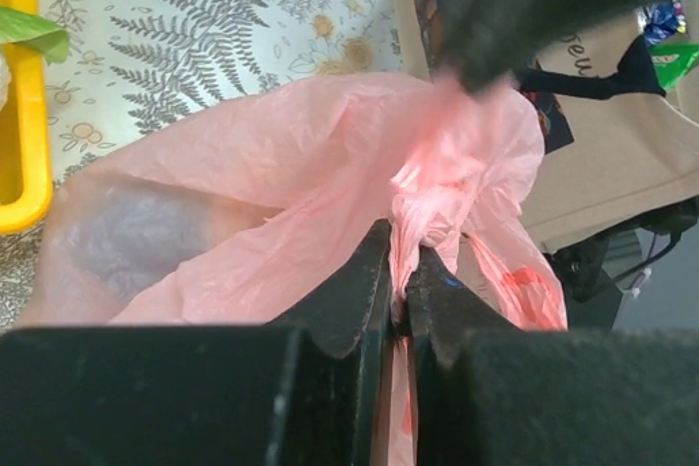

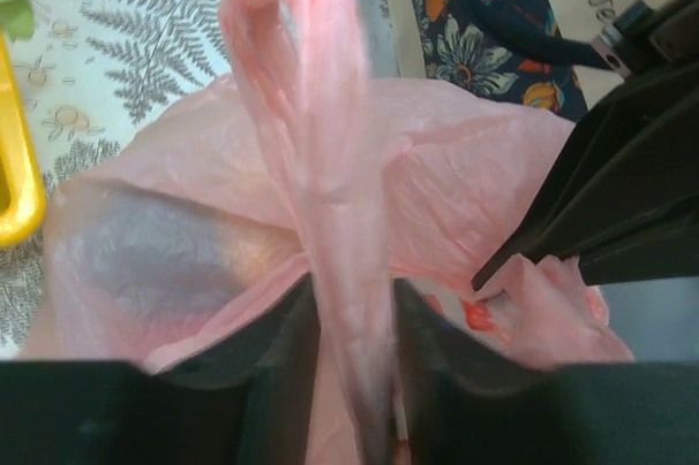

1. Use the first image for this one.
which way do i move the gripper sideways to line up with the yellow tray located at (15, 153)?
left
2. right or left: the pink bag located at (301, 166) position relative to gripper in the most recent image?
left
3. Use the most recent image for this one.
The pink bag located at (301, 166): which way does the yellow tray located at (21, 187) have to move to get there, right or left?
right
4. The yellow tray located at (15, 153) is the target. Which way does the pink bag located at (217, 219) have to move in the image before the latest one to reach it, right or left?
left
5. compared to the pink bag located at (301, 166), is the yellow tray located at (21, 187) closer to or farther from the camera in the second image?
farther
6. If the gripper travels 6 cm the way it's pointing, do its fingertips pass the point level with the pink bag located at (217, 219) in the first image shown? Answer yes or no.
No
